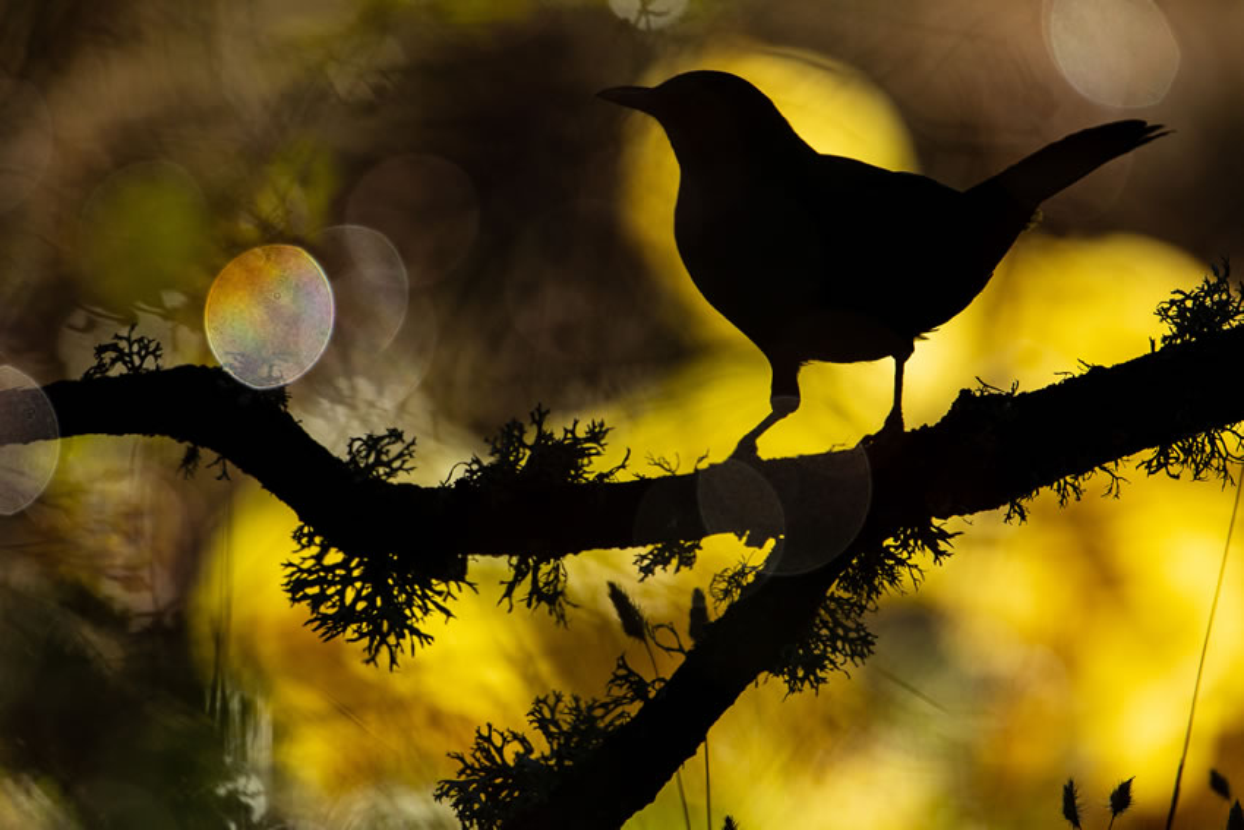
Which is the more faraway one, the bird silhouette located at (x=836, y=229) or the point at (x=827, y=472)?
the bird silhouette located at (x=836, y=229)

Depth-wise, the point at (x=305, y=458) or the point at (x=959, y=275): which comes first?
the point at (x=305, y=458)

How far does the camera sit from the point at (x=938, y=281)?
508 mm

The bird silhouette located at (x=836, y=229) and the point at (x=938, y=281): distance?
53 mm

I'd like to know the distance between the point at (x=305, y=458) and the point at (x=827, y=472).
164 mm

